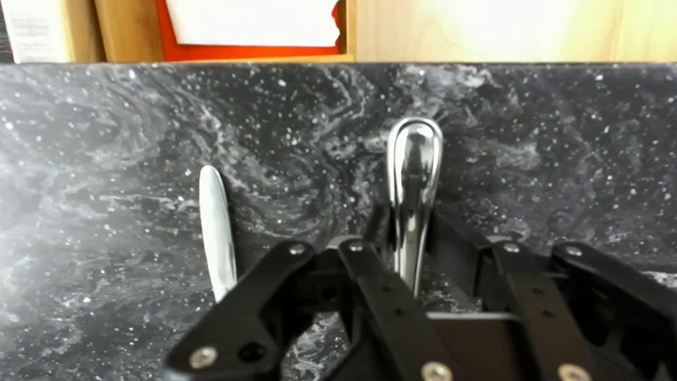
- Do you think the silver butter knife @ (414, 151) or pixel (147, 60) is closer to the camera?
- the silver butter knife @ (414, 151)
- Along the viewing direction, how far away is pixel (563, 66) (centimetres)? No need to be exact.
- approx. 15 cm
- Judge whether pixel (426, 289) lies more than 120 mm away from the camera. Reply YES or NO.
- YES
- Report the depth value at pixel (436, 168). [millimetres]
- approx. 157 mm
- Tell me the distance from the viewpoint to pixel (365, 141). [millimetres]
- approx. 160 mm
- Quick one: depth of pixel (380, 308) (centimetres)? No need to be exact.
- approx. 9 cm
